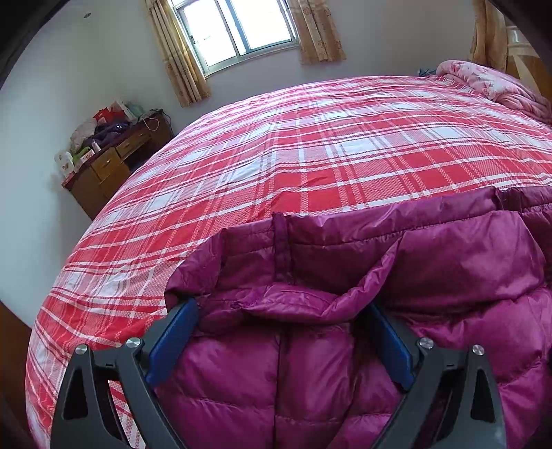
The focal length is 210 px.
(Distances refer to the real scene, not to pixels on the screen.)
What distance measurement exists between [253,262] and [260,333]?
37 millimetres

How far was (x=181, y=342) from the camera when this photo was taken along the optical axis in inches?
3.18

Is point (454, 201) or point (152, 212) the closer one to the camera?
point (454, 201)

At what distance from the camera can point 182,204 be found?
0.278 meters

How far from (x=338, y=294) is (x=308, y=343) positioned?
3.2 cm

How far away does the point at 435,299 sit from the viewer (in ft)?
0.264

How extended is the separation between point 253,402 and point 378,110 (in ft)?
1.554

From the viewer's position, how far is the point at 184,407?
6.4 centimetres

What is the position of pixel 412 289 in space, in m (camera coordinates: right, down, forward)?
(0.065, 0.025, 0.087)

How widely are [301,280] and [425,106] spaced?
0.489 m

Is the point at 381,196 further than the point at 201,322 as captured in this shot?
Yes

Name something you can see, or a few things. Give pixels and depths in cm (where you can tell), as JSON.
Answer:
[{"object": "large bed", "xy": [345, 145], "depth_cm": 25.7}, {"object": "window", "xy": [238, 27]}, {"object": "brown wooden desk", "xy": [114, 162], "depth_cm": 121.5}]

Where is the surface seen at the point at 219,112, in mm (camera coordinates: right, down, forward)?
(-277, -597, 859)

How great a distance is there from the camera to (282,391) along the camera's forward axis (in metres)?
0.070

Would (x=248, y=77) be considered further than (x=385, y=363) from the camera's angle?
Yes

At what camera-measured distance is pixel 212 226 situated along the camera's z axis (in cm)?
21.6

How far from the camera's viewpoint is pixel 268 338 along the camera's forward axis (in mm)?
89

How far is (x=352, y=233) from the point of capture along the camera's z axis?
0.099 m
